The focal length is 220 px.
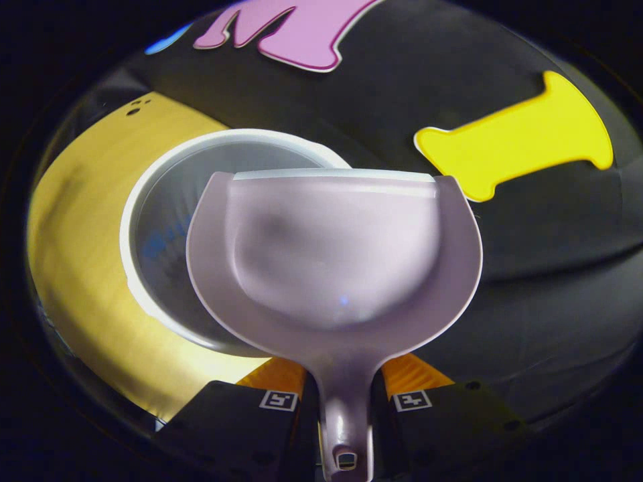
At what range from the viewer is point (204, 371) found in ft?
0.958

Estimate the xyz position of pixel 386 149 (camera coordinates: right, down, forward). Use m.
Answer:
(0.105, -0.176, 0.320)

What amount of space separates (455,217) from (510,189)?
0.210 m

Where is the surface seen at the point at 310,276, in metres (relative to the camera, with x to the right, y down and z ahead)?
(-0.008, 0.029, 0.151)

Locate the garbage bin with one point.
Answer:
[183,193]

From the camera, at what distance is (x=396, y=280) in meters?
0.145

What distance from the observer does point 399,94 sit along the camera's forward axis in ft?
0.690

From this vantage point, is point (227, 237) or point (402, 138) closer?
point (227, 237)

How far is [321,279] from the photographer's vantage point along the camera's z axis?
150 millimetres

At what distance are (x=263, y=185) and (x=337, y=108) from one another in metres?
0.237

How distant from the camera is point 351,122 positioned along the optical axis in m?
0.302

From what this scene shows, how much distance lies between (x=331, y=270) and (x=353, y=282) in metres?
0.018

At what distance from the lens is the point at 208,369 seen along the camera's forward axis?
0.298m

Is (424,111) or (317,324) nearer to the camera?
(317,324)

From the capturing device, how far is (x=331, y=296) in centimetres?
14.5

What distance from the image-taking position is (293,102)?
31.3cm

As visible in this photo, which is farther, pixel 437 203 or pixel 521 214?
pixel 521 214

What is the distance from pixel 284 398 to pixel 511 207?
15.76 inches

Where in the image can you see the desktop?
(69, 220)
